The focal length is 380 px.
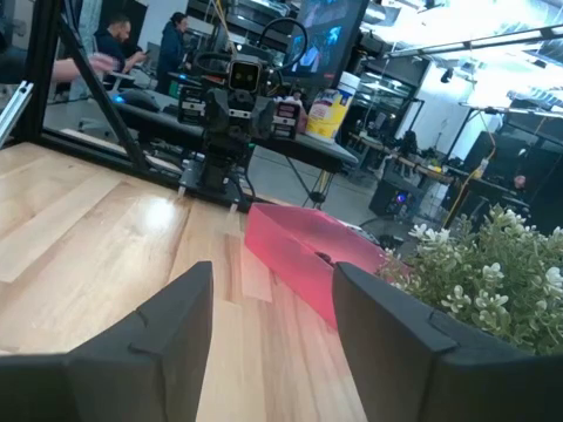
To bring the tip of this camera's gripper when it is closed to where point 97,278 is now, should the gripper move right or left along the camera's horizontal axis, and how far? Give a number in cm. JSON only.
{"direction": "left", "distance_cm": 19.6}

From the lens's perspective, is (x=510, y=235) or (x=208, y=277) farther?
(x=510, y=235)

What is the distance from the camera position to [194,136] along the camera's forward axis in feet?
3.36

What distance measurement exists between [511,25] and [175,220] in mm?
4902

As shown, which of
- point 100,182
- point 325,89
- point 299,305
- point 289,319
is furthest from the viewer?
point 325,89

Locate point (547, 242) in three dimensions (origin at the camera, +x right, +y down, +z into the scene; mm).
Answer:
(185, 22, 285)

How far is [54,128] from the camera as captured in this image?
29.63 inches

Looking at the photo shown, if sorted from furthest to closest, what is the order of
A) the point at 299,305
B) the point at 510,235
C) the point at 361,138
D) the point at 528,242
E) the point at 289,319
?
the point at 361,138 → the point at 299,305 → the point at 289,319 → the point at 510,235 → the point at 528,242

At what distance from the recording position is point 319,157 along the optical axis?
109.9 cm

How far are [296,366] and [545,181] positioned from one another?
18.795 feet

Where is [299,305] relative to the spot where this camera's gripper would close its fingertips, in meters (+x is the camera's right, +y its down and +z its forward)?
(0.024, 0.107, 0.403)

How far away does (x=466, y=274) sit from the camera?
284 mm

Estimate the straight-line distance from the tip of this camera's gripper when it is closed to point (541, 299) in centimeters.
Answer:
22.8

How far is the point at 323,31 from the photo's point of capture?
1.14m

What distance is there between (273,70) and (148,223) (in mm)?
310

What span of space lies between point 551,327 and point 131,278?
0.37 meters

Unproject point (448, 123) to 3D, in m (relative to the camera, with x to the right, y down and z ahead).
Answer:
(2.170, -1.146, 5.234)

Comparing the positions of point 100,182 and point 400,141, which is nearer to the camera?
point 100,182

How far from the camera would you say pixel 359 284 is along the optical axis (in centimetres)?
9.1

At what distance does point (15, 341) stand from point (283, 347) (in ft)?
0.83

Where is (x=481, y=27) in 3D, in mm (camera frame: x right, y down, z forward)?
(2216, -2052, 4492)

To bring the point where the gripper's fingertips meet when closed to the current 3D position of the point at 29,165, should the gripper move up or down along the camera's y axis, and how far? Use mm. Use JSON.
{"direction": "up", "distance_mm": 93}

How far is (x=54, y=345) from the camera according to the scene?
0.947 ft

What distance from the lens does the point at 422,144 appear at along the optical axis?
208.44 inches

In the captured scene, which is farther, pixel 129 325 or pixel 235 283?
pixel 235 283

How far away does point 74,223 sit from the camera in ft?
1.53

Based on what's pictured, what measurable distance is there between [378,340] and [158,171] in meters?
0.72
